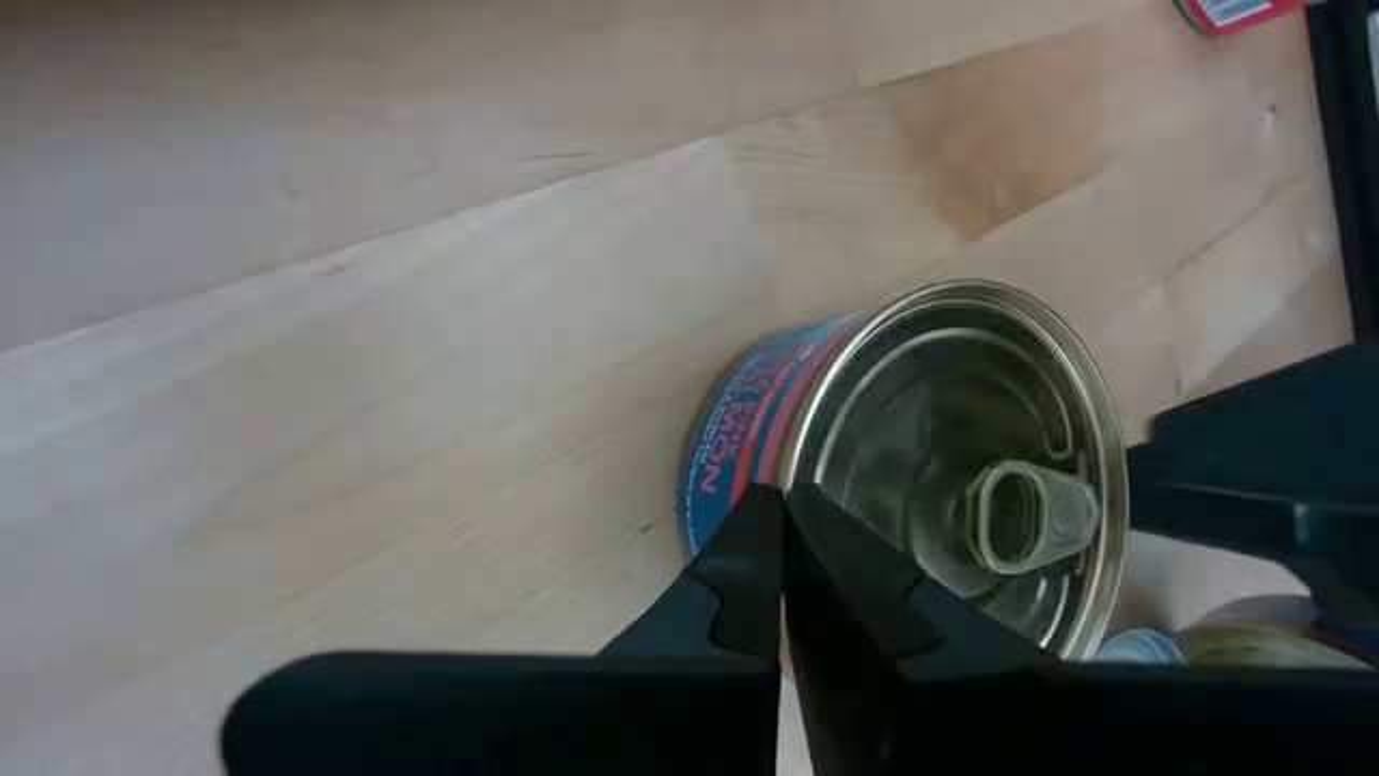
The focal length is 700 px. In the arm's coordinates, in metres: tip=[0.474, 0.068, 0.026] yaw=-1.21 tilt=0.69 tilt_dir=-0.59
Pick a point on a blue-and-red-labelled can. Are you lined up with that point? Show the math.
Blue-and-red-labelled can: at (946, 486)
Spot straight below the gripper: (667, 497)
Error right in the image ≈ 0.037 m
Error up in the image ≈ 0.003 m
Image right, in the arm's axes = (cos(yaw), sin(yaw)) = (cos(-1.21), sin(-1.21)) = (0.353, -0.936)
Image up, in the arm's axes = (-sin(yaw), cos(yaw)) = (0.936, 0.353)
Move = error right × image right + error up × image up = 0.037 × (0.353, -0.936) + 0.003 × (0.936, 0.353) = (0.016, -0.034) m
Target = tip + move = (0.474, 0.068) + (0.016, -0.034) = (0.490, 0.034) m
Length of the move = √(0.016² + (-0.034)²) = 0.038 m
Lined up (within 0.02 m)? 0.038 ≥ 0.02, so no
